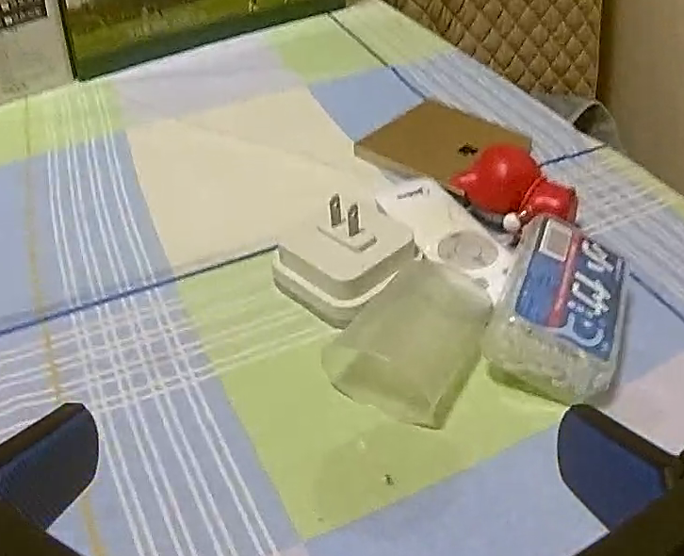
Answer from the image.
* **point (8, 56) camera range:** 51 cm
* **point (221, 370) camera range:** 33 cm
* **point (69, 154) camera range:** 47 cm
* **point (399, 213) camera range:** 40 cm
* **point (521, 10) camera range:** 85 cm
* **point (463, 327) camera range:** 31 cm
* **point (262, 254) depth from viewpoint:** 39 cm
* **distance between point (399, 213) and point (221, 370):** 14 cm
